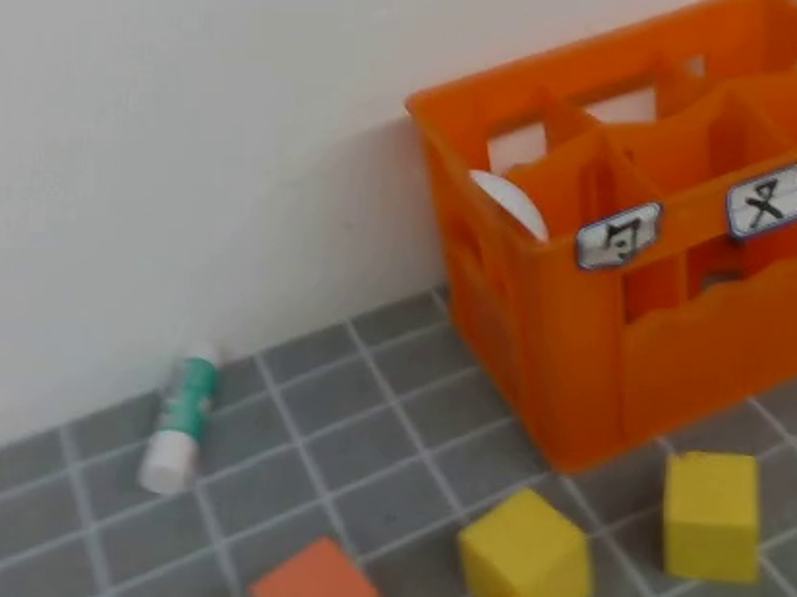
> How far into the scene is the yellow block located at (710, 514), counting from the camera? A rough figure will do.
45 centimeters or so.
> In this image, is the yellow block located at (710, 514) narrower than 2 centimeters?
No
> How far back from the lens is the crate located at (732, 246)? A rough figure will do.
It's 49 centimeters away.
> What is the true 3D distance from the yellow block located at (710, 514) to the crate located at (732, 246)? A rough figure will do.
I'd say 11 centimeters.
